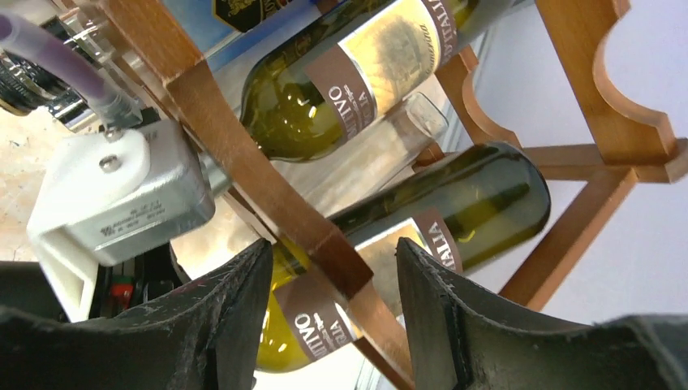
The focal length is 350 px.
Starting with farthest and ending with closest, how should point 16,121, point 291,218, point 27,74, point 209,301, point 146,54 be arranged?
1. point 16,121
2. point 27,74
3. point 291,218
4. point 146,54
5. point 209,301

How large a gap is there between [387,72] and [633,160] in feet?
0.554

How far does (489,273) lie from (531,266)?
8.22 inches

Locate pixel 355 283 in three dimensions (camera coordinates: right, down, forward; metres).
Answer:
(0.005, 0.036, 0.147)

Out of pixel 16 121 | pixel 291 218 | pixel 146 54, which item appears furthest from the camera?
pixel 16 121

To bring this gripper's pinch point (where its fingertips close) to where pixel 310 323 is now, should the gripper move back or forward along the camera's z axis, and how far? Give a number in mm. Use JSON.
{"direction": "forward", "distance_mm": 42}

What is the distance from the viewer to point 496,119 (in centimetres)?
49.0

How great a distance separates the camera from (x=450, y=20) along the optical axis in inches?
8.69

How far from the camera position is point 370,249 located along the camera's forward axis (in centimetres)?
19.8

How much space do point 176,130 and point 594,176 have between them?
0.258 metres

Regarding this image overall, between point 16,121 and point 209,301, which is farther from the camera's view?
point 16,121

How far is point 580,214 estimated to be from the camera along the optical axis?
0.728 ft

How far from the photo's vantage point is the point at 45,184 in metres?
0.113

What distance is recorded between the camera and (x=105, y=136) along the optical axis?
12.4cm

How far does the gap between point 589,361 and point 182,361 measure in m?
0.063

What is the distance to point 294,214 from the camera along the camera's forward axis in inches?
5.31

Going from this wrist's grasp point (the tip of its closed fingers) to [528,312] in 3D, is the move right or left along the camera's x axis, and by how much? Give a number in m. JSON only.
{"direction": "right", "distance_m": 0.044}

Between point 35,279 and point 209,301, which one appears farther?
point 35,279

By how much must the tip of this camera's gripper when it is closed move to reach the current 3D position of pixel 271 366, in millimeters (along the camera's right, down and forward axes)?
(-37, 74, 46)

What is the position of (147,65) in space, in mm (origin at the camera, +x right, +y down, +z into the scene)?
(-61, -41, 107)

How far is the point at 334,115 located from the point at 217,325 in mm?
145

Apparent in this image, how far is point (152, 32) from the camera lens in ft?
0.348

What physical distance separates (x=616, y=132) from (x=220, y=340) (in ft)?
0.832

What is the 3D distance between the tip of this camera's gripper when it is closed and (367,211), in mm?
65

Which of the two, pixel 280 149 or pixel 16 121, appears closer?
pixel 280 149

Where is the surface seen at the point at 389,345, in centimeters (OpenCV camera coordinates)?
(2.2, 7.2, 16.9)

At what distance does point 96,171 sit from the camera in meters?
0.114
